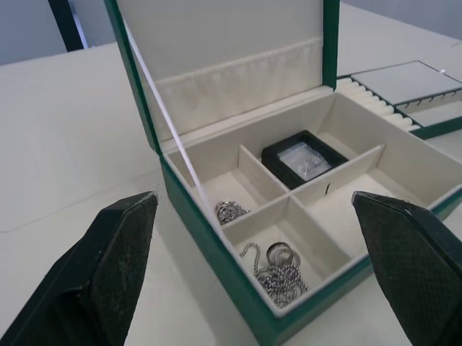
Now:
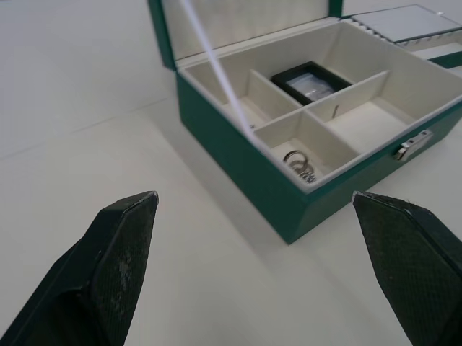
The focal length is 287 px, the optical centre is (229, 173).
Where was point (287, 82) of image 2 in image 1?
[279, 154]
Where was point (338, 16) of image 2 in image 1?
[332, 86]
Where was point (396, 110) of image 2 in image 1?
[394, 185]
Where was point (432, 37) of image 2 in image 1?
[434, 98]
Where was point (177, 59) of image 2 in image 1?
[162, 141]
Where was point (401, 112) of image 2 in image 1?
[399, 187]
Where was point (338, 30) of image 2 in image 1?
[332, 102]
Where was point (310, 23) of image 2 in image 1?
[304, 92]
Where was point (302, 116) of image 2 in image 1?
[288, 201]
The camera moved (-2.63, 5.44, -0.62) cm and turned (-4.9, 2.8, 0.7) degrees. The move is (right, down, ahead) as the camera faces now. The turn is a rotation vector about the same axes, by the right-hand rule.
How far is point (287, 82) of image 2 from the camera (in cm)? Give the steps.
Match in image 1: (279, 154)
Lens distortion: small
Without the rotation = (279, 154) rotated by (4.9, -2.8, -0.7) degrees = (265, 129)
Shift in y = 129 - 82 = 47 px
Pixels from centre = 129 - 173 = -44 px
Depth = (focal length × move down - pixels from centre × move ahead) / shift = (287 × 5.44 - (-44) × (-0.62)) / 47 = (1561.28 - 27.28) / 47 = 1534 / 47 = 32.6 cm
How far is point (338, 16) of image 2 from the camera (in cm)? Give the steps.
Match in image 1: (332, 86)
Lens distortion: small
Without the rotation = (332, 86) rotated by (4.9, -2.8, -0.7) degrees = (318, 59)
Shift in y = 59 - 16 = 43 px
Pixels from centre = 59 - 173 = -114 px
Depth = (focal length × move down - pixels from centre × move ahead) / shift = (287 × 5.44 - (-114) × (-0.62)) / 43 = (1561.28 - 70.68) / 43 = 1490.6 / 43 = 34.7 cm
